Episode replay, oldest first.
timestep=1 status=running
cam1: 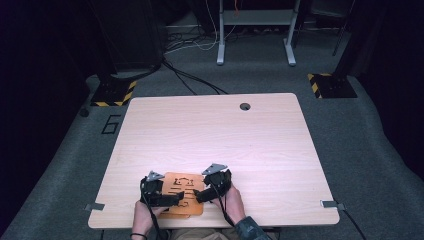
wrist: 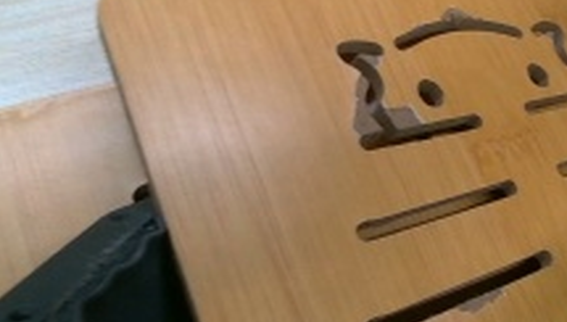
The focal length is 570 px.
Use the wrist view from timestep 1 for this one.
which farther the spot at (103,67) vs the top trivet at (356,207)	The spot at (103,67).
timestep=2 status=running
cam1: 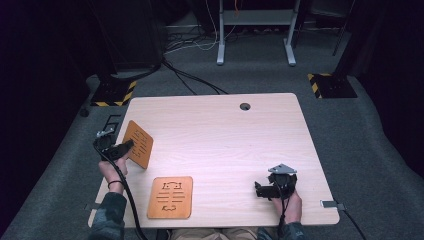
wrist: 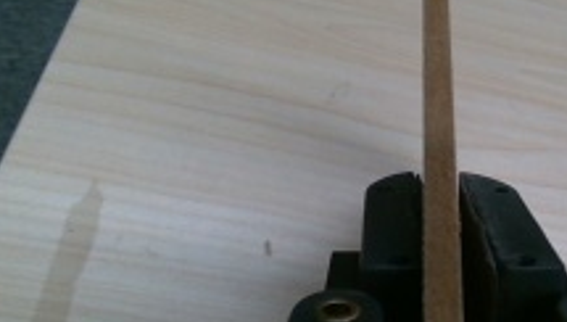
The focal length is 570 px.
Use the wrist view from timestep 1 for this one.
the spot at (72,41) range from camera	13.3 cm.
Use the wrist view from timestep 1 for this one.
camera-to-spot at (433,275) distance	9.4 cm.
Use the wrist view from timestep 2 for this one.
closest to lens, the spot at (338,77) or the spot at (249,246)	The spot at (249,246).
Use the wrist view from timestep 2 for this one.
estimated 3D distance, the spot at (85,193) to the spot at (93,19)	8.3 cm.
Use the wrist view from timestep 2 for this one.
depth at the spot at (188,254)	19.9 cm.
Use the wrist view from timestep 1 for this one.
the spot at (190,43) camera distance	10.3 cm.
